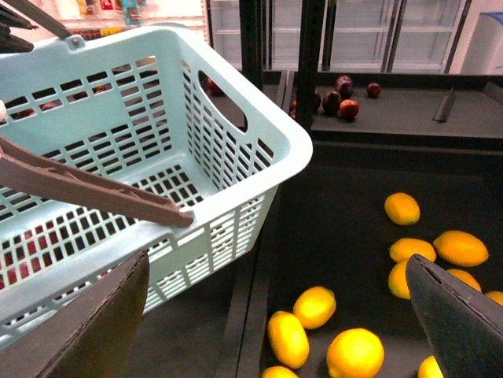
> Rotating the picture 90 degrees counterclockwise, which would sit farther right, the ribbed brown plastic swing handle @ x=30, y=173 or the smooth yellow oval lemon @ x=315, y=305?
the smooth yellow oval lemon
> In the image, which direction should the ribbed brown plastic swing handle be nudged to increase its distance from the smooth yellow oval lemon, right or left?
left
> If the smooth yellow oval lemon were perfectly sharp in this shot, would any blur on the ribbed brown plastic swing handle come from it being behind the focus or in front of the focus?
in front of the focus
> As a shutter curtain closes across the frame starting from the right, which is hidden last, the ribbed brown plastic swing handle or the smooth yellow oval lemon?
the ribbed brown plastic swing handle
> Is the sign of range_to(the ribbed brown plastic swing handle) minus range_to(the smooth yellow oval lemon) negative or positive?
negative
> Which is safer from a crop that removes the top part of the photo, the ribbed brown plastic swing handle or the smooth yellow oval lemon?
the smooth yellow oval lemon
